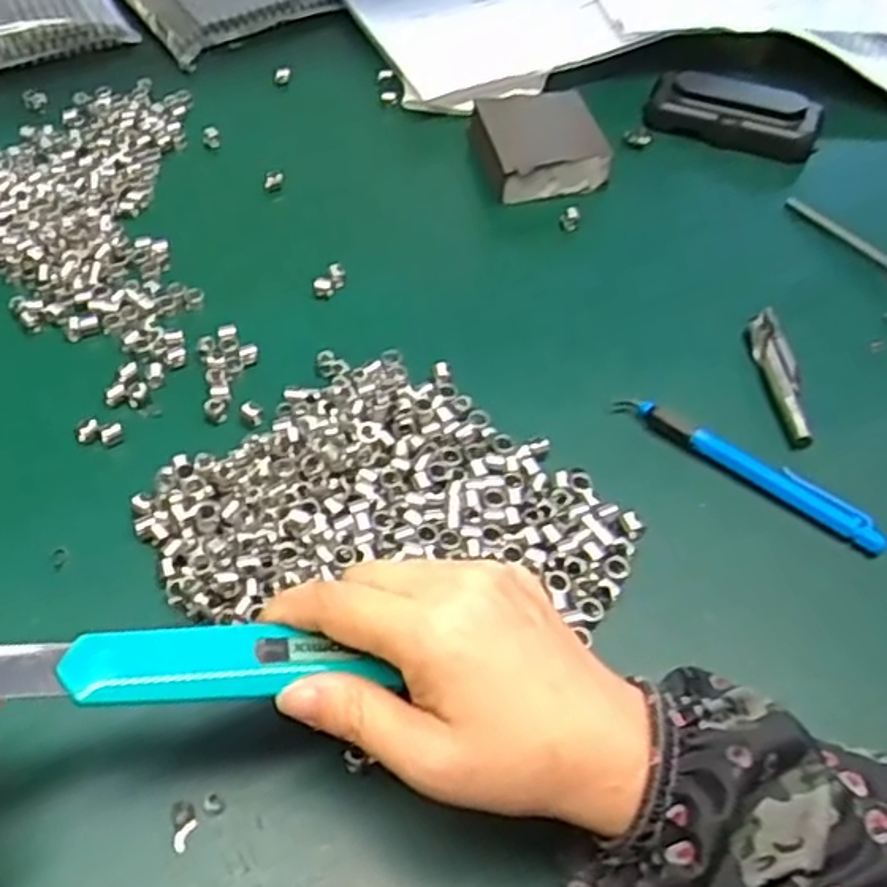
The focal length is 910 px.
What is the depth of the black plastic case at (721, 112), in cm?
58.7
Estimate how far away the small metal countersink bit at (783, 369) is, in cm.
45.0
